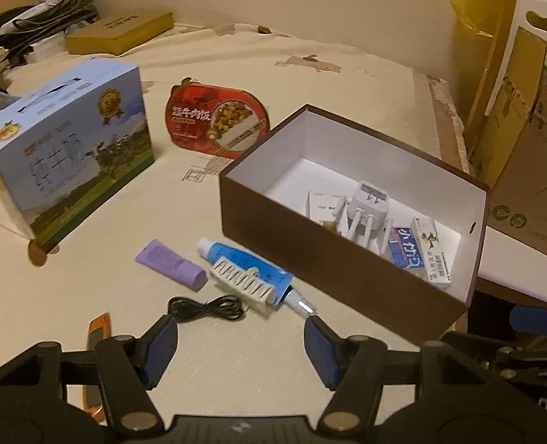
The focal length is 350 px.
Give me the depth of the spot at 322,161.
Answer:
about 24.9 inches
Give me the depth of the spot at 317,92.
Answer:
about 33.8 inches
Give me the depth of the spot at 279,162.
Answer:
about 22.6 inches
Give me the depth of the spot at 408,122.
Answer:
about 31.1 inches
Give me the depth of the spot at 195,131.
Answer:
about 24.9 inches
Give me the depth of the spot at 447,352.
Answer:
about 3.4 inches
